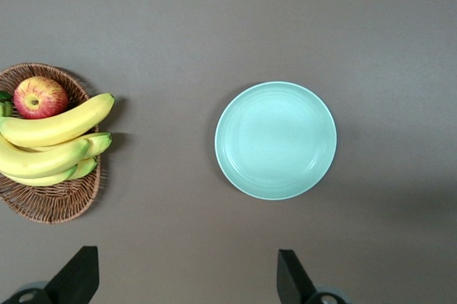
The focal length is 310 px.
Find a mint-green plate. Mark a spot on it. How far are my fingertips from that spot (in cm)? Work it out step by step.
Where the fingertips would meet: at (188, 266), depth ≈ 16.4 cm
Mint-green plate: at (276, 141), depth ≈ 52.1 cm
Ahead = object depth − fingertip depth = 52.1 − 16.4 = 35.7 cm
Right of the fingertips ≈ 12.8 cm
Down from the fingertips ≈ -7.8 cm
Distance = √(ahead² + right² + down²) = √(35.7² + 12.8² + (-7.8)²) = 38.7 cm
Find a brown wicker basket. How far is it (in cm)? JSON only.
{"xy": [57, 203], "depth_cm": 55.8}
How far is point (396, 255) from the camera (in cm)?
55.8
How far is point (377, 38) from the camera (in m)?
0.48
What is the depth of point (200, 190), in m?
0.55
